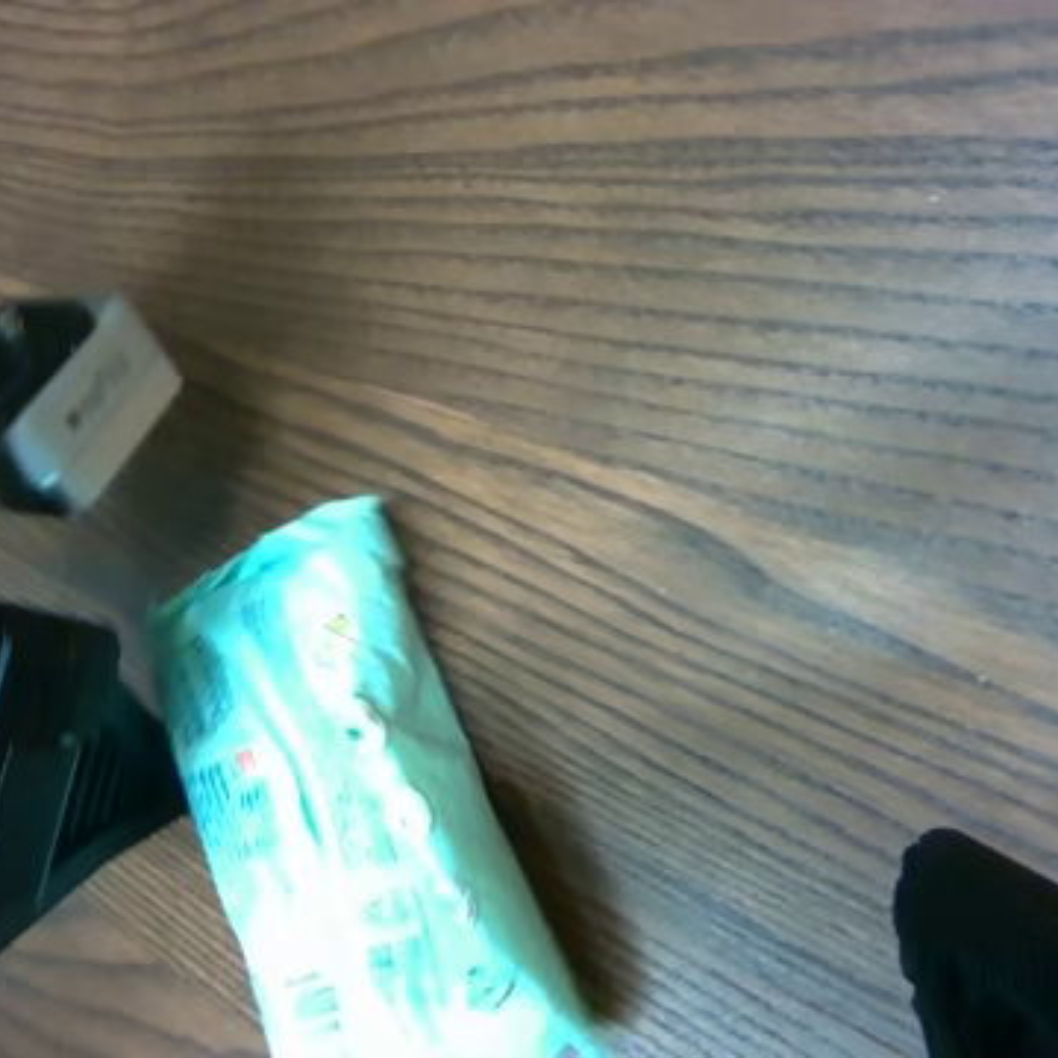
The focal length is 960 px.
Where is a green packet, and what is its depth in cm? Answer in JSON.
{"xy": [404, 959], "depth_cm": 18.9}
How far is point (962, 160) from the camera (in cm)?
16.7
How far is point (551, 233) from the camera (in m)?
0.20
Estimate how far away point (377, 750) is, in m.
0.19
